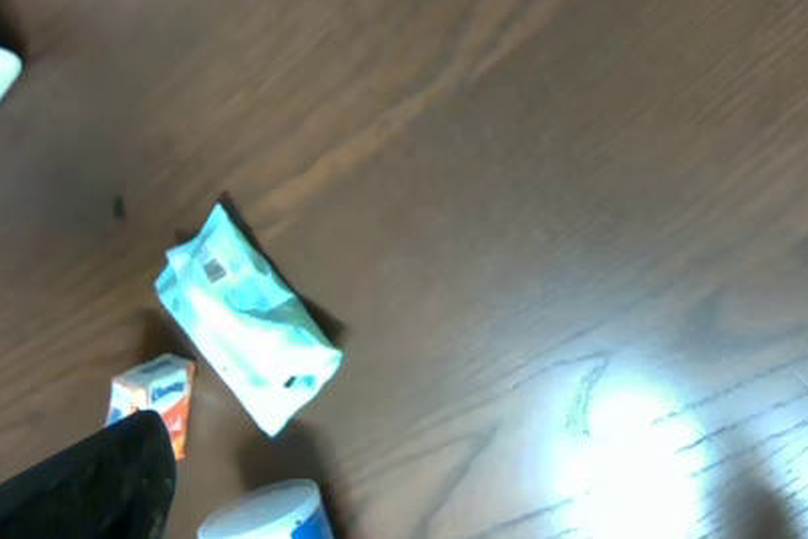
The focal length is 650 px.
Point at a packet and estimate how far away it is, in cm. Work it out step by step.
Position in the image: (240, 312)
Edge pixels: (185, 244), (309, 400)
Size in the image = √((309 - 185)² + (400 - 244)²) = 199 px
Real size ≈ 13.0 cm
Distance = focal length × real size / size in the image = 650 × 13.0 / 199 = 42.5 cm
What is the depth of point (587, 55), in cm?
36.7
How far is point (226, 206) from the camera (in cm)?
42.9
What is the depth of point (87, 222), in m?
0.455
